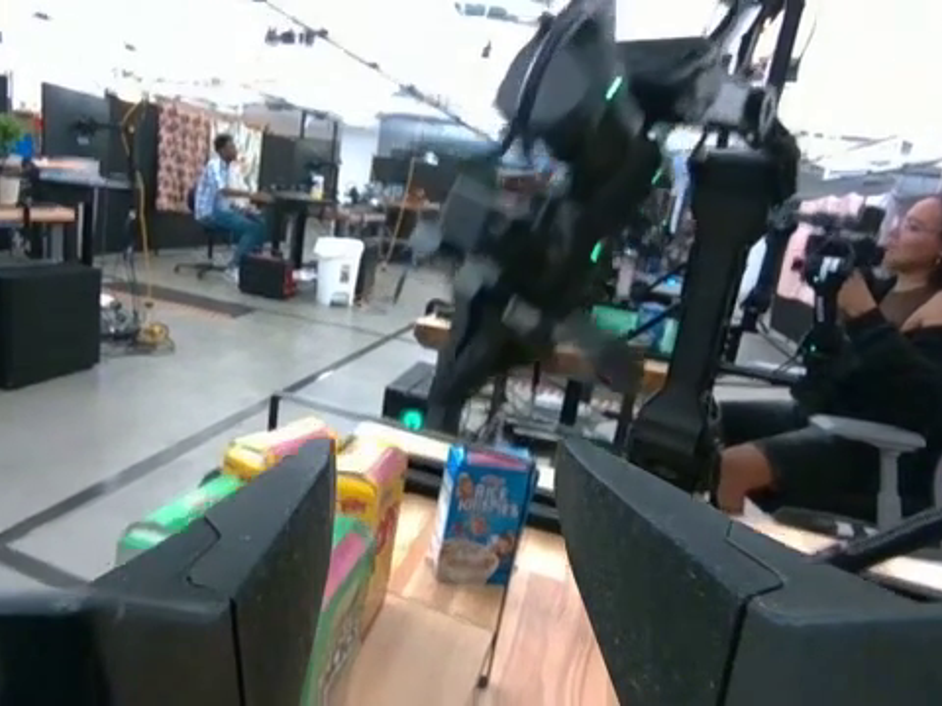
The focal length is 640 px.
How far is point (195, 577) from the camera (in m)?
0.060
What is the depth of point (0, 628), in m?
0.035
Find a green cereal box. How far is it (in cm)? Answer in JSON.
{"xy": [338, 636], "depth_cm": 30.2}
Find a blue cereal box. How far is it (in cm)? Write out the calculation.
Position in the image: (491, 477)
Edges: (439, 509), (524, 522)
Size in the image = √((524 - 439)² + (522 - 509)²) = 86 px
True size ≈ 7.7 cm
Distance from the camera = focal length · true size / size in the image = 640 · 7.7 / 86 = 57.3 cm
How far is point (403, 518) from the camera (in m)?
0.702
